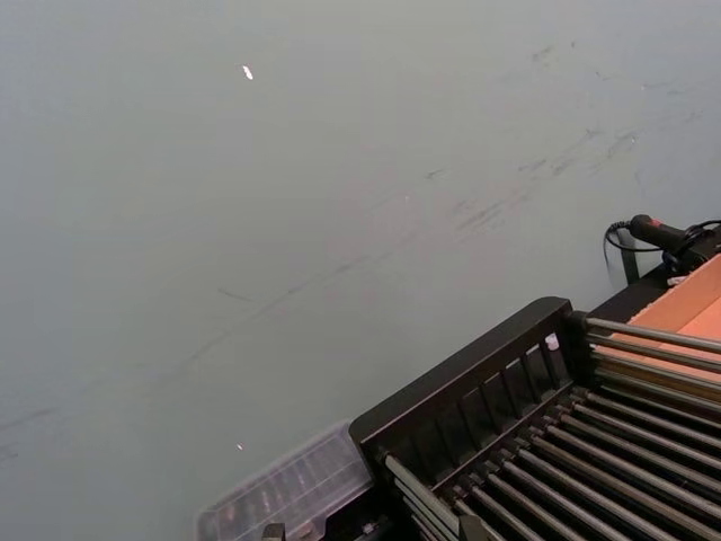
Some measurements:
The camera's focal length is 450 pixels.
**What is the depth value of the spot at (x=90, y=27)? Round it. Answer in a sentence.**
The camera sees the spot at (x=90, y=27) at a depth of 13 inches.

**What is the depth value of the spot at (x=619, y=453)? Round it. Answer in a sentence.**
The camera sees the spot at (x=619, y=453) at a depth of 13 inches.

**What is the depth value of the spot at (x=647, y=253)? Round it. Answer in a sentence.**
The camera sees the spot at (x=647, y=253) at a depth of 24 inches.

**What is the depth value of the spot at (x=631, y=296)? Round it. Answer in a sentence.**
The camera sees the spot at (x=631, y=296) at a depth of 23 inches.

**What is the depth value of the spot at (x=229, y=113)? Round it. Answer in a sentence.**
The camera sees the spot at (x=229, y=113) at a depth of 15 inches.

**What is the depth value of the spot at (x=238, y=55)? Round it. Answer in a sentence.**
The camera sees the spot at (x=238, y=55) at a depth of 14 inches.

